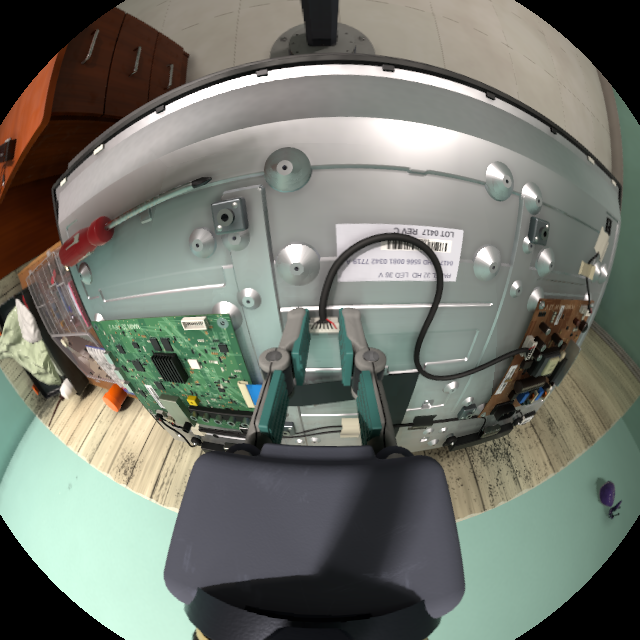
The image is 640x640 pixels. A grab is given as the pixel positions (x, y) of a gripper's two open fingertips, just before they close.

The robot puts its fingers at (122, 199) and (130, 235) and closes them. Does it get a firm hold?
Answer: Yes

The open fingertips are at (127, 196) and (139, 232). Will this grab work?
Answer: Yes

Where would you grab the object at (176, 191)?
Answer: [[97, 192], [112, 267]]

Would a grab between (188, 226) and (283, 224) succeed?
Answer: Yes

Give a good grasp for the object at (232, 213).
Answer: [[203, 230], [266, 220]]

